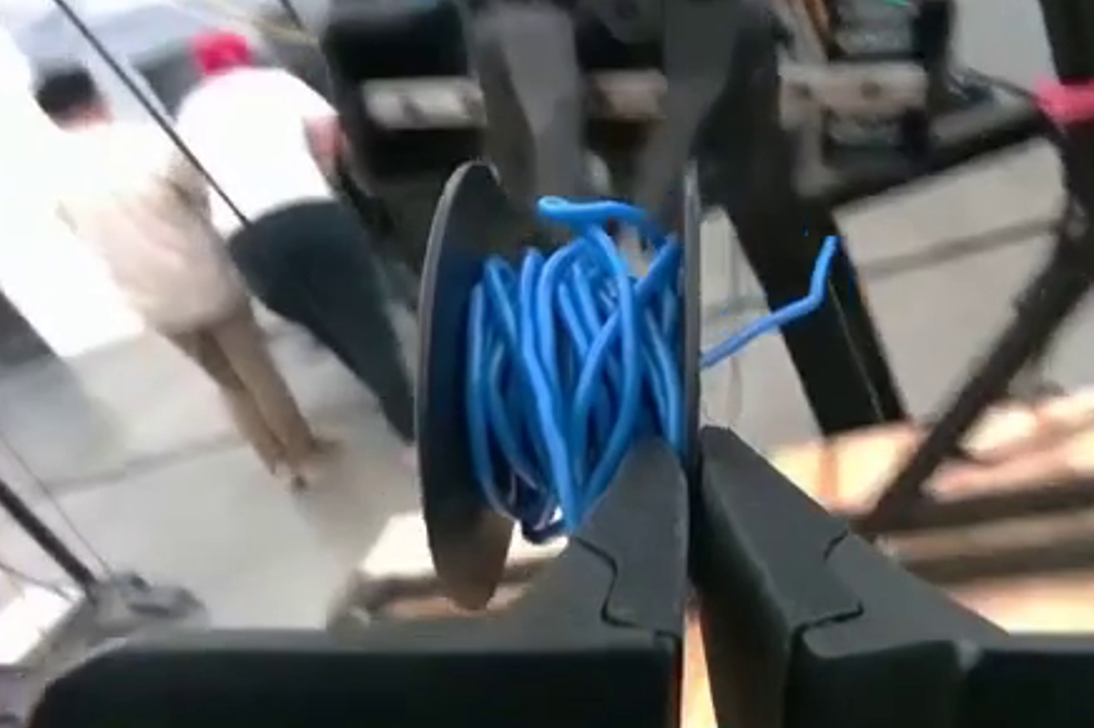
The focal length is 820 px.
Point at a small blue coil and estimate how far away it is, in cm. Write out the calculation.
Location: (575, 385)
Edges: (468, 374), (679, 363)
Span in pixels = √((679 − 468)² + (374 − 363)²) = 211 px
True span ≈ 3.1 cm
Distance = focal length × true span / span in pixels = 820 × 3.1 / 211 = 12.0 cm
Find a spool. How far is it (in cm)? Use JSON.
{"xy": [488, 227], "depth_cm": 13.1}
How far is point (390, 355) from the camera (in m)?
2.616
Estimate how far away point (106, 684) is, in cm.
3.4
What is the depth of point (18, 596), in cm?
291.5
